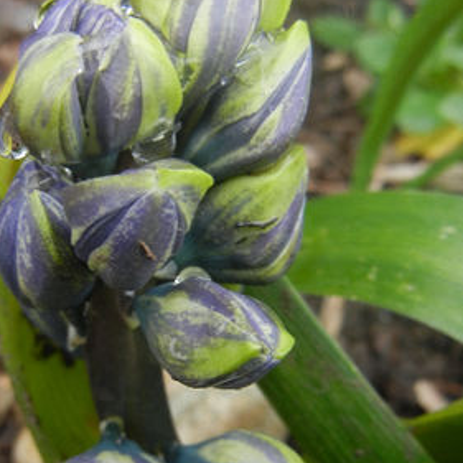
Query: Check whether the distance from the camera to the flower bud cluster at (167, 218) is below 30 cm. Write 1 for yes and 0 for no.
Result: 1
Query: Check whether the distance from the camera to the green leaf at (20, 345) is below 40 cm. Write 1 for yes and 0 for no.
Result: 1
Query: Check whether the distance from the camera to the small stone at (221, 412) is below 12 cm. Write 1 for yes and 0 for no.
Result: 0
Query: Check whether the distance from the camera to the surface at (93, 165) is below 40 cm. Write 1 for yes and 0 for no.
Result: 1
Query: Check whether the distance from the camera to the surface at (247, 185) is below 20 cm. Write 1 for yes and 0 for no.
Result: 1
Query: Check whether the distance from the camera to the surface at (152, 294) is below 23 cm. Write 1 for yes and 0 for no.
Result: 1
